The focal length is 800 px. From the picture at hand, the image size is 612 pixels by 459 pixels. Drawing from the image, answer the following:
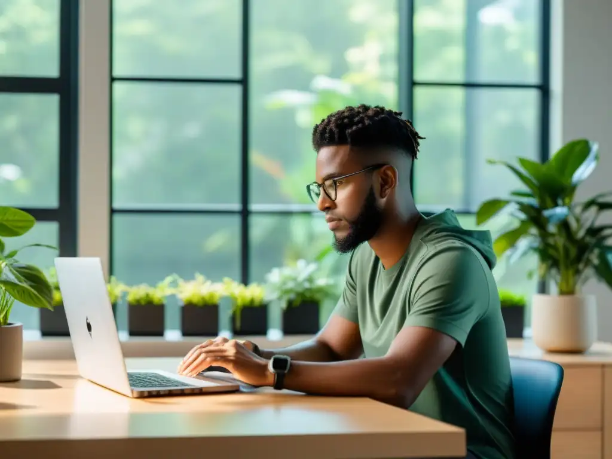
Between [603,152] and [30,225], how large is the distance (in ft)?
10.1

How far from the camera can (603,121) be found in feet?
14.0

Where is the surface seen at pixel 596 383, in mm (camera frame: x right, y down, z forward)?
(1232, 656, 3398)

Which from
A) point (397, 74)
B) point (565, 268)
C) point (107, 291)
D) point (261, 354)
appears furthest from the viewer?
point (397, 74)

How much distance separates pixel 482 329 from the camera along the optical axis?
206cm

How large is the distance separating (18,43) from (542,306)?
2911 millimetres

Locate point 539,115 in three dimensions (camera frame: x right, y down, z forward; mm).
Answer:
(1304, -639, 4473)

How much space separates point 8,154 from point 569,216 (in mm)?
2823

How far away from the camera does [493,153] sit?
4418mm

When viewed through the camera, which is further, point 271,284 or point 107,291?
point 271,284

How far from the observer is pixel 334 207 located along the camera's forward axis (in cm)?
227

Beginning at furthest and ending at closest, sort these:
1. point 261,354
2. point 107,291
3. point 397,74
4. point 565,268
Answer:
point 397,74
point 565,268
point 261,354
point 107,291

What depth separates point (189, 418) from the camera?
5.01ft

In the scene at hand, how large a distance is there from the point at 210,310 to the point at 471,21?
6.96 feet

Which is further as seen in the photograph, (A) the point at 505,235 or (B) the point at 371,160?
(A) the point at 505,235

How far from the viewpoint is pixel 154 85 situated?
13.8 ft

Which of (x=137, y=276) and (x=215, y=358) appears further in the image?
(x=137, y=276)

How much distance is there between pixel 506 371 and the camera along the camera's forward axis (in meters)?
2.11

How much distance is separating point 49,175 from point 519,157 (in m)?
2.39

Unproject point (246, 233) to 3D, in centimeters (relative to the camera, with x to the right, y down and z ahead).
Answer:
(-32, 2, 425)

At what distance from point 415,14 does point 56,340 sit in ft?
8.25

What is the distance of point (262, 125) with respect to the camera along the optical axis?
168 inches

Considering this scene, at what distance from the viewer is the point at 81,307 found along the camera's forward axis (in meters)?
1.96
